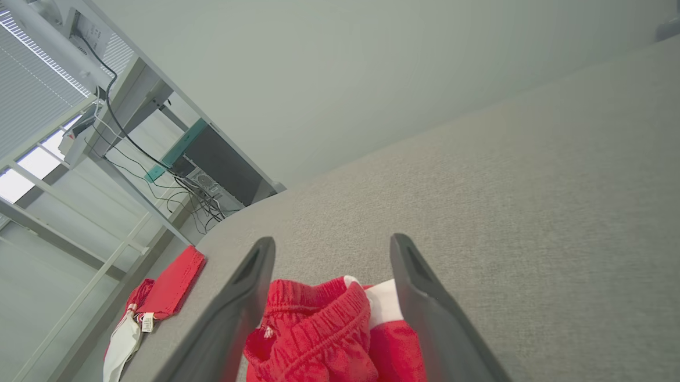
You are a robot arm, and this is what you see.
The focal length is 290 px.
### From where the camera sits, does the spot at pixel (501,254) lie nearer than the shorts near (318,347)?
no

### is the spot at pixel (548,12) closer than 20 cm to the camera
no

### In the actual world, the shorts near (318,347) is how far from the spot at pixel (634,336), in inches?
5.8 in

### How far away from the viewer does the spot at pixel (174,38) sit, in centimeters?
67.4 cm

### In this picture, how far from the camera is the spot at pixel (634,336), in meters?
0.129 m

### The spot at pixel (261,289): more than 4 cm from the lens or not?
yes

